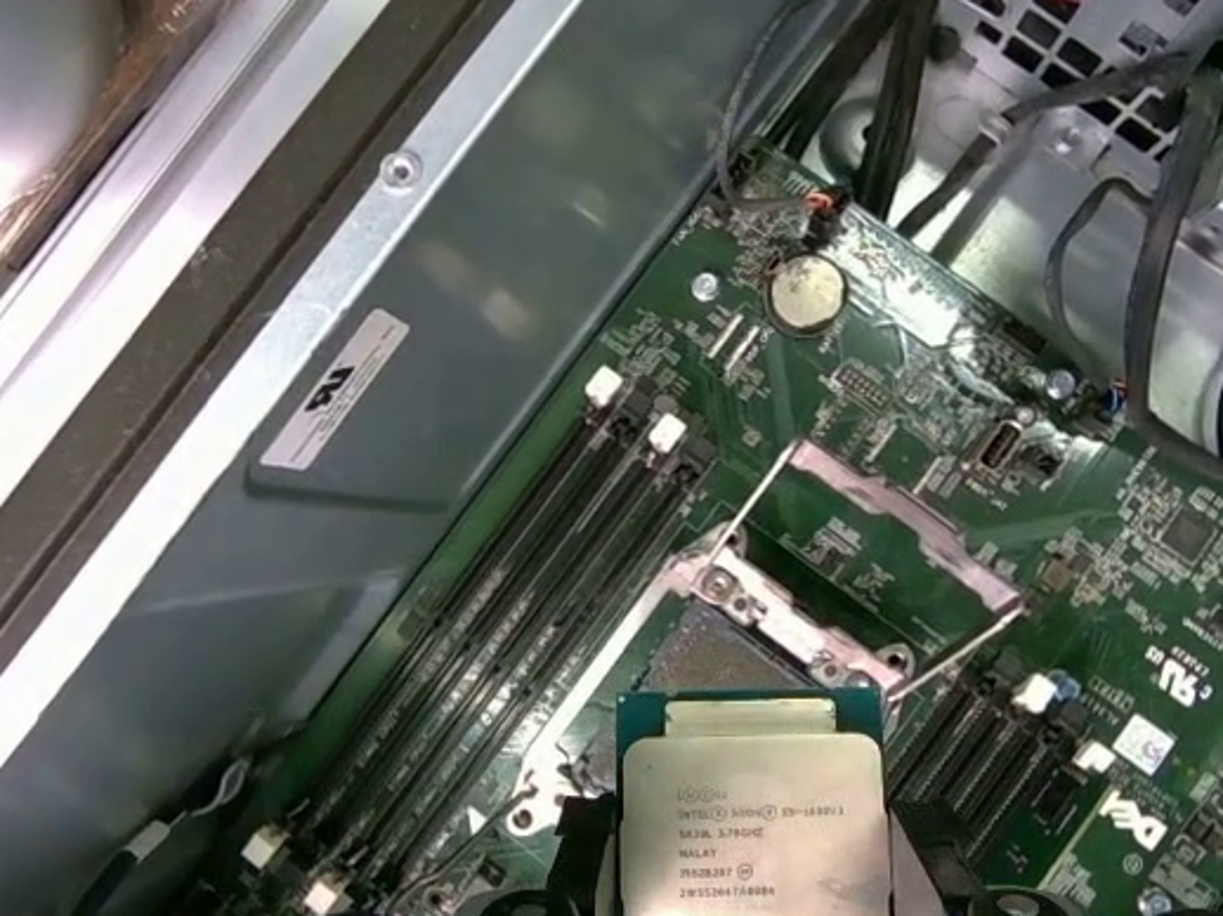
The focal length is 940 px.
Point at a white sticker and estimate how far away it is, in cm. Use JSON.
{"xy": [364, 355], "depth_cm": 14.8}
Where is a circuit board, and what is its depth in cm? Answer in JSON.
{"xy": [1179, 643], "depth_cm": 25.1}
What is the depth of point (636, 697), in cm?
15.1
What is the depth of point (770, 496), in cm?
25.6
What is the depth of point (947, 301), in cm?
25.8
